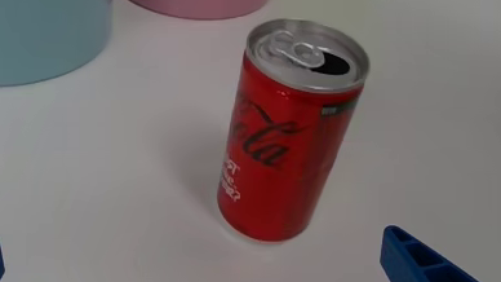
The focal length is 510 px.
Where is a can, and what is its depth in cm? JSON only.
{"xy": [289, 132], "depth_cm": 21.1}
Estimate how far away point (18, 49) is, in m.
0.328
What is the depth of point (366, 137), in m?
0.334
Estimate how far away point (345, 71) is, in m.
0.211
